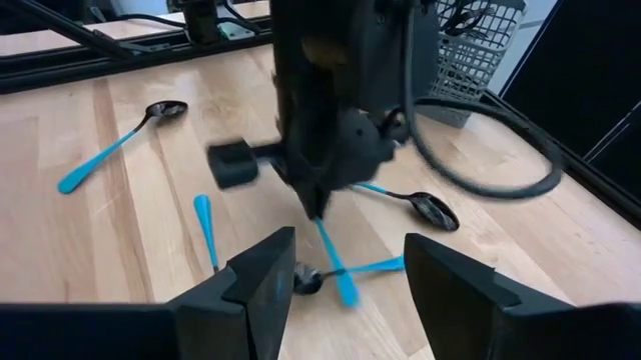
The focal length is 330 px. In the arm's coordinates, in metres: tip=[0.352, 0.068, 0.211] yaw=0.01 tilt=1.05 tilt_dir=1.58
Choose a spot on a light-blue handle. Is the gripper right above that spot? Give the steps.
Light-blue handle: pixel (72, 180)
Going straight down, the gripper lands: below the image
Gap right in the image ≈ -0.308 m
Gap up in the image ≈ 0.189 m
Image right, in the arm's axes = (cos(yaw), sin(yaw)) = (cos(0.01), sin(0.01)) = (1.000, 0.010)
Image up, in the arm's axes = (-sin(yaw), cos(yaw)) = (-0.010, 1.000)
Move = gap right × image right + gap up × image up = -0.308 × (1.000, 0.010) + 0.189 × (-0.010, 1.000) = (-0.310, 0.186) m
Target = tip + move = (0.352, 0.068) + (-0.310, 0.186) = (0.042, 0.254) m
Distance to move = √((-0.310)² + 0.186²) = 0.362 m
Lined up (within 0.02 m)? 0.362 ≥ 0.02, so no
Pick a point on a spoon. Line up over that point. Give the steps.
Spoon: pixel (165, 110)
Going straight down, the gripper lands: below the image
Gap right in the image ≈ -0.237 m
Gap up in the image ≈ 0.317 m
Image right, in the arm's axes = (cos(yaw), sin(yaw)) = (cos(0.01), sin(0.01)) = (1.000, 0.010)
Image up, in the arm's axes = (-sin(yaw), cos(yaw)) = (-0.010, 1.000)
Move = gap right × image right + gap up × image up = -0.237 × (1.000, 0.010) + 0.317 × (-0.010, 1.000) = (-0.240, 0.315) m
Target = tip + move = (0.352, 0.068) + (-0.240, 0.315) = (0.112, 0.383) m
Distance to move = √((-0.240)² + 0.315²) = 0.396 m
Lined up to begin with (within 0.02 m)? 0.396 ≥ 0.02, so no
